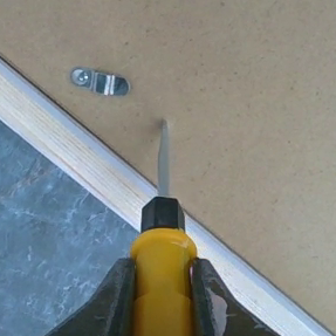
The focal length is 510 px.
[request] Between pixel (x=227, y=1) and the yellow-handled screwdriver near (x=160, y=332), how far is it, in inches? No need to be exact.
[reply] 5 inches
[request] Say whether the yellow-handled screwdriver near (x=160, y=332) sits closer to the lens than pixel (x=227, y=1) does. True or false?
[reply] True
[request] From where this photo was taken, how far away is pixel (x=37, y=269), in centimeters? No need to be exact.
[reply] 24 centimeters
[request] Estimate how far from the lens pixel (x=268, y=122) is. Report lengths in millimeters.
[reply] 195 millimeters
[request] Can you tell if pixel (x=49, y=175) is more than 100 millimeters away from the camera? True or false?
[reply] True
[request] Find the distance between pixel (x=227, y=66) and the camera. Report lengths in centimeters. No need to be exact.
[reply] 19 centimeters
